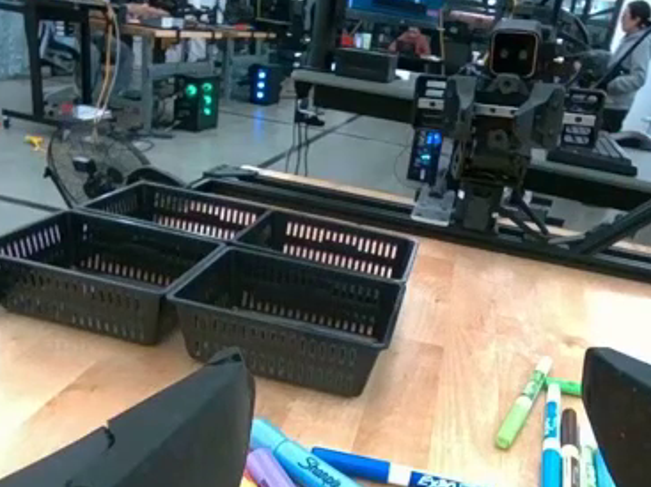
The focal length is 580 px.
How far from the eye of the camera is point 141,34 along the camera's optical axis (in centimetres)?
365.3

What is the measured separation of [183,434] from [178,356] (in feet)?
1.177

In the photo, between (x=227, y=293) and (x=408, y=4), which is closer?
(x=227, y=293)

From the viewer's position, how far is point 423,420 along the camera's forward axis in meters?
0.381

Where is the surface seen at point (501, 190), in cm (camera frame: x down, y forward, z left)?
(-6.8, 72.8, -22.6)

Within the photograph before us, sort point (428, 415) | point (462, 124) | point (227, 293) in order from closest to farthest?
point (428, 415) → point (227, 293) → point (462, 124)

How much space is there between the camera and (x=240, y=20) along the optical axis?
4.450 meters

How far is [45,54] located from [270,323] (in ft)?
14.669

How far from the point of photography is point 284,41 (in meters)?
4.701

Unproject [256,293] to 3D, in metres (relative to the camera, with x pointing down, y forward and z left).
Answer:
(0.043, 0.498, 0.059)

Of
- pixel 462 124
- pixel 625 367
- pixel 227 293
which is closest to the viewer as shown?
pixel 625 367

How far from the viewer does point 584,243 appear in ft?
2.312

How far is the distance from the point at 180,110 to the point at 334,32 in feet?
11.476

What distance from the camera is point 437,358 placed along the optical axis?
46.0cm

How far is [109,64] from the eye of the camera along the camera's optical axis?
3766 millimetres

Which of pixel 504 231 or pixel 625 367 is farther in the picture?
pixel 504 231

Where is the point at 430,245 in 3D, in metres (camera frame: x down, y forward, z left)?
(0.003, 0.711, -0.131)

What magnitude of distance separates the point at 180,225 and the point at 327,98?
62.0 cm

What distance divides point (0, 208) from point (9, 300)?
275.5cm

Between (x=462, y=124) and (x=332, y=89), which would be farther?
(x=332, y=89)

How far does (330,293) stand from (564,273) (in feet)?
1.143

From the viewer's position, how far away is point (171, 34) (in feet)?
12.413

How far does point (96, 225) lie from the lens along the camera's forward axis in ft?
1.714
